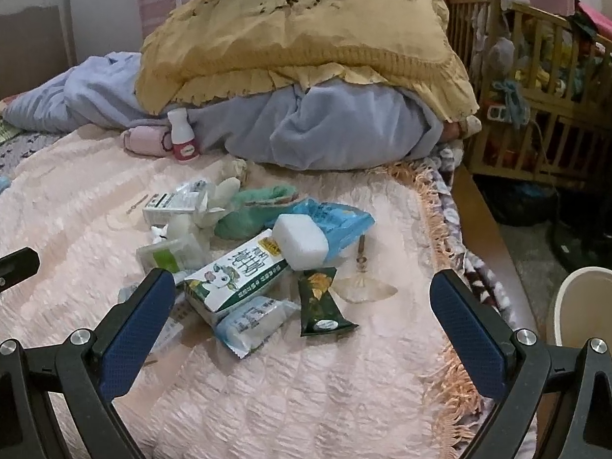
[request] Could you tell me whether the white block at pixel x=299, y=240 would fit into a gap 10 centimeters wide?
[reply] yes
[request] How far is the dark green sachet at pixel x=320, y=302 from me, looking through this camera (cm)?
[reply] 26.4 centimeters
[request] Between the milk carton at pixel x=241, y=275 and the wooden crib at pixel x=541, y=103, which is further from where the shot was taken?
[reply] the wooden crib
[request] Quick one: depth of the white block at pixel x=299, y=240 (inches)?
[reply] 11.6 inches
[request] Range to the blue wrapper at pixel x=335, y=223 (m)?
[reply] 0.334 meters
